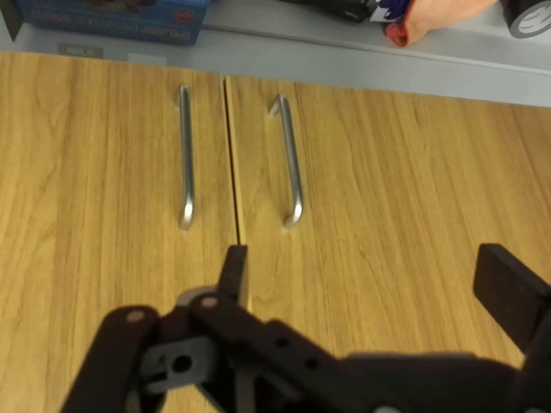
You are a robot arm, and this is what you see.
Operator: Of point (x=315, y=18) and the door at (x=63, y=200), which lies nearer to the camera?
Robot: door at (x=63, y=200)
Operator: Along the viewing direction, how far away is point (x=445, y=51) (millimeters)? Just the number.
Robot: 1015
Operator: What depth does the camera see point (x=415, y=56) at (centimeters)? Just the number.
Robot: 99.1
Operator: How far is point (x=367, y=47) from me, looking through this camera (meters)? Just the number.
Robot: 0.945
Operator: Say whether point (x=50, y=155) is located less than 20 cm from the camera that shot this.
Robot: no
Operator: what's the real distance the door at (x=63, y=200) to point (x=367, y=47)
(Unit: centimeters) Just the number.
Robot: 82.8
